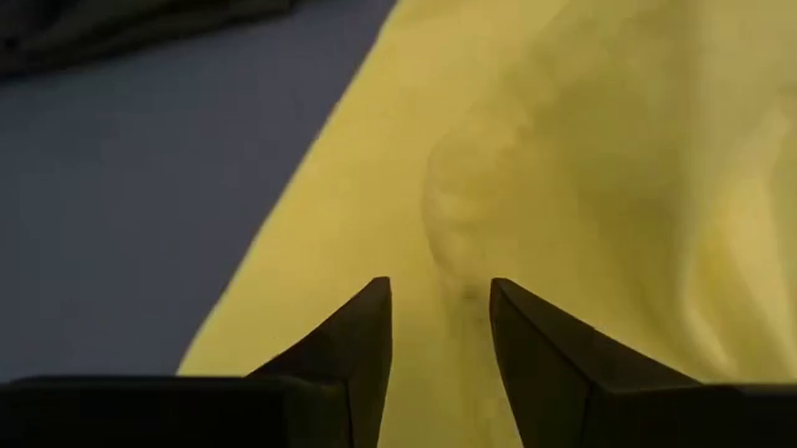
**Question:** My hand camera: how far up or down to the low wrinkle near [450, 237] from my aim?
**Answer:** 0.3 centimetres up

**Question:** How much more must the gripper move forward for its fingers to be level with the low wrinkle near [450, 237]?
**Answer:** 3.5 centimetres

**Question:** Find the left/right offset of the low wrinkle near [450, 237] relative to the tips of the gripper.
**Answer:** 0.7 centimetres right

